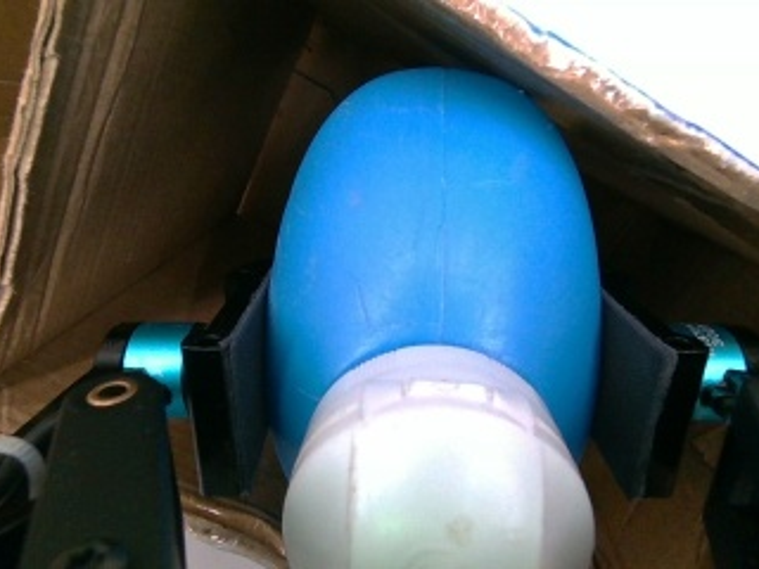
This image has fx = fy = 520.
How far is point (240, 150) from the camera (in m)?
0.195
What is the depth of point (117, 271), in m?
0.130
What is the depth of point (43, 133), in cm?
7.2
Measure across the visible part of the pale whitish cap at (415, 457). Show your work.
Real size ≈ 3.3 cm
Opposite edges: (300, 457), (570, 457)
Size in the image = 570 - 300 = 270 px
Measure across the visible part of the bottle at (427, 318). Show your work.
Real size ≈ 5.7 cm
Opposite edges: (269, 318), (598, 318)
Size in the image = 598 - 269 = 329 px
